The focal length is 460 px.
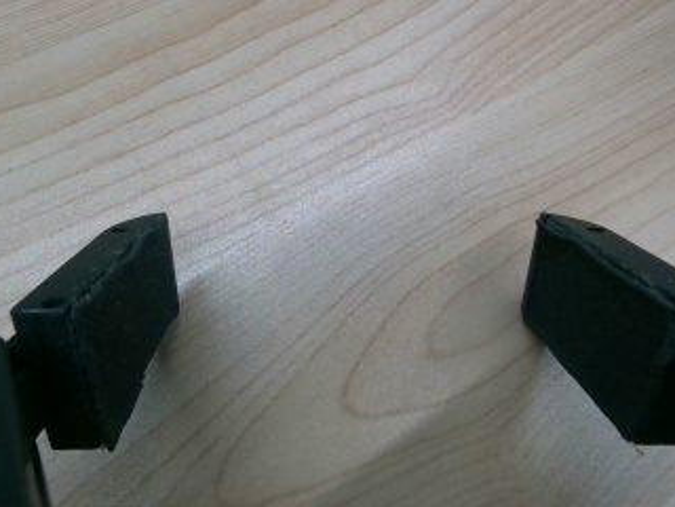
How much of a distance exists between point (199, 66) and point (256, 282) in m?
0.07

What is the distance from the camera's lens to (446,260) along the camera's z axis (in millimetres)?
108

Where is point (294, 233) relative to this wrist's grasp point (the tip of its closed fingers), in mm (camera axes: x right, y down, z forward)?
(-11, 0, 1)

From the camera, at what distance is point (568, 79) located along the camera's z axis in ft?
0.44

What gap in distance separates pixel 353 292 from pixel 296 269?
1.4 cm

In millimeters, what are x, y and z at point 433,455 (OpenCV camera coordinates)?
(19, 40, 91)

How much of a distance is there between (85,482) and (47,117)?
9.2cm

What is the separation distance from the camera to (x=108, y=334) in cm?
6.7

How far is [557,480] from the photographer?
0.297 ft

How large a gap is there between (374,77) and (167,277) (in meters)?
0.08

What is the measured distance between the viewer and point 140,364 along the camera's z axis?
0.08 meters

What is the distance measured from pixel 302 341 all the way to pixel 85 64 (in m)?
0.10

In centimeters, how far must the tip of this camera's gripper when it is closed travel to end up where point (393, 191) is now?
1.8

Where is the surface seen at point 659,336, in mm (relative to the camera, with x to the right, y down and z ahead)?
(45, 12, 65)

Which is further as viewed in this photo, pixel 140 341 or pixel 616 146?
pixel 616 146

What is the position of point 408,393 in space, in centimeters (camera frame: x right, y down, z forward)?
(1.5, 2.9, 9.6)

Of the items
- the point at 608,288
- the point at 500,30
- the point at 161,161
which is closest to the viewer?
the point at 608,288

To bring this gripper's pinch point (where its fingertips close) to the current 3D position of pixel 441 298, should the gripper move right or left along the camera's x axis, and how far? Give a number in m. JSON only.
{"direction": "right", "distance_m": 0.023}

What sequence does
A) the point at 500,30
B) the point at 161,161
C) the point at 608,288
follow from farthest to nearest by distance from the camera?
1. the point at 500,30
2. the point at 161,161
3. the point at 608,288

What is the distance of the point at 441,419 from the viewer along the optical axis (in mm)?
94

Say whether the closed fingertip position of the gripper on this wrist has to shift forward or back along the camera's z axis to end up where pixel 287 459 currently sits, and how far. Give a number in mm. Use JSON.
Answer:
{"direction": "back", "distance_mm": 18}

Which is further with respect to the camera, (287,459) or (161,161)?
(161,161)

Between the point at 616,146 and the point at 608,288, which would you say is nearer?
the point at 608,288

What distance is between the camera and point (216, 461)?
0.292ft

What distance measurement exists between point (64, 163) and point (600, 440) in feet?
0.45

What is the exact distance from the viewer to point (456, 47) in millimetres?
136

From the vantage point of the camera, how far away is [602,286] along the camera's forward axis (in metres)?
0.07
